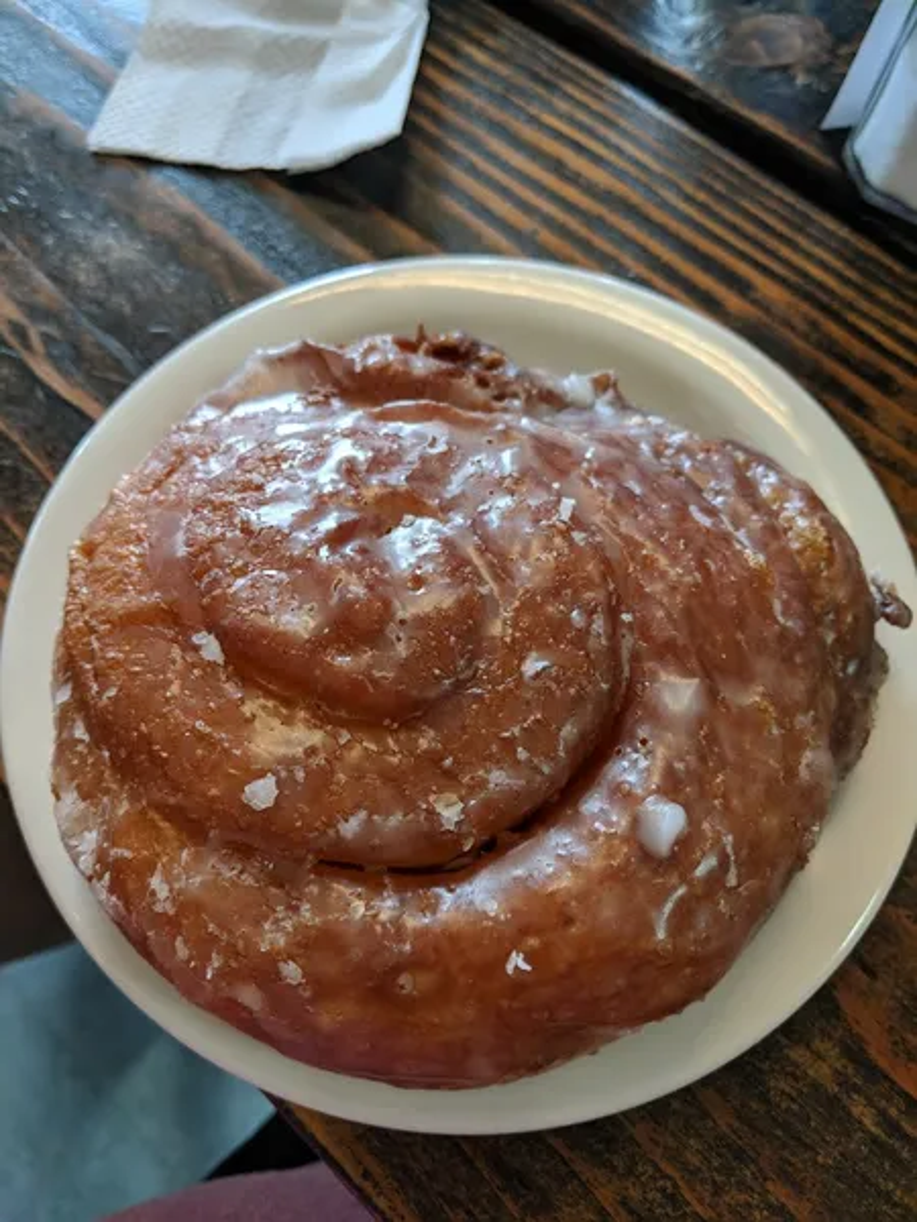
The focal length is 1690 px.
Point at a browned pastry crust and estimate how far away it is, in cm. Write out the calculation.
Location: (451, 707)
Opposite edges: (60, 732), (879, 677)
Apparent size = √((879 − 60)² + (732 − 677)²) = 821 px
Physical size ≈ 15.0 cm
Depth = focal length × physical size / apparent size = 1690 × 15.0 / 821 = 30.9 cm
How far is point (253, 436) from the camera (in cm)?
33.3
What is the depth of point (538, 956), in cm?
29.9
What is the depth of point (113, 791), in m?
0.32
